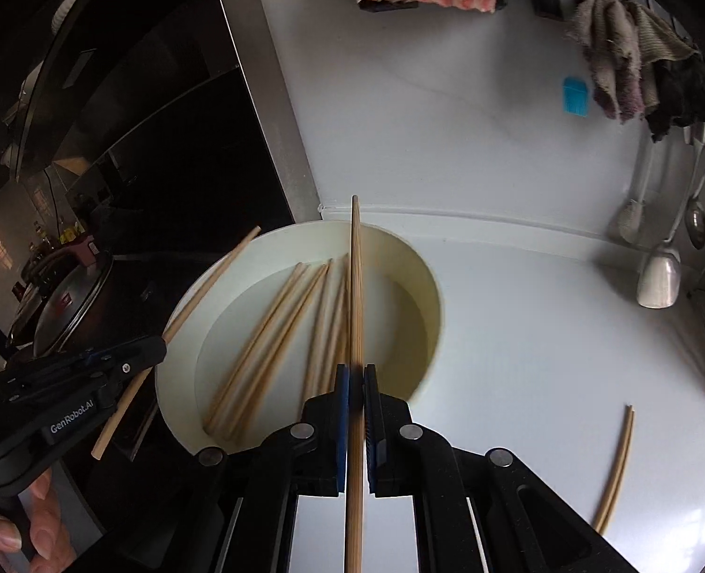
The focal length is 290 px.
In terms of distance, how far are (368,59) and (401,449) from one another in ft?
1.215

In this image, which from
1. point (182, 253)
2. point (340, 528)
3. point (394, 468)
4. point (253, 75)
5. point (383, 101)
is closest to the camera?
point (394, 468)

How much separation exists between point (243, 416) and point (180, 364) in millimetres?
99

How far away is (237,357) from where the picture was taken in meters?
0.292

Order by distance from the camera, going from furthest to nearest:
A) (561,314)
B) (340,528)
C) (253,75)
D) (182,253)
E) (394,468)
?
(182,253)
(561,314)
(253,75)
(340,528)
(394,468)

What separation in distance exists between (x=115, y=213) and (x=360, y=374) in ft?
2.636

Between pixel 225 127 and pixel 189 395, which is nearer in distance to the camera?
pixel 189 395

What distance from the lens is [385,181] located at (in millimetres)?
386

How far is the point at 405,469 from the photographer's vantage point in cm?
6.5

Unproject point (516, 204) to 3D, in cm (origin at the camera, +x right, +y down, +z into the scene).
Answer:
(22.0, -11.5, 33.6)

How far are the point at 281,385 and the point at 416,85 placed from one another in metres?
0.360

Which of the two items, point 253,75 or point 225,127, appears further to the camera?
point 225,127

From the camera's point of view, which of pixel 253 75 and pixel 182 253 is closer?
pixel 253 75

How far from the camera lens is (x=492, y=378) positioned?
0.248 metres

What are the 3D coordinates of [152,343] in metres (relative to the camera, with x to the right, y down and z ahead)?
(-0.125, 0.033, 0.146)

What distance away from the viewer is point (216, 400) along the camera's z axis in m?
0.256

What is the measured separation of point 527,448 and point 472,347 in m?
0.120

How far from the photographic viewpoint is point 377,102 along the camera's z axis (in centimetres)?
30.5

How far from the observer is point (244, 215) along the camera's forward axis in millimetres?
399

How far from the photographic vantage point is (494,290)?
12.69 inches

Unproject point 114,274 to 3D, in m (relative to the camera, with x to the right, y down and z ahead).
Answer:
(-0.304, -0.022, 0.278)

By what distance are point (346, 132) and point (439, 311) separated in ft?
0.882

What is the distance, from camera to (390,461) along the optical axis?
68mm
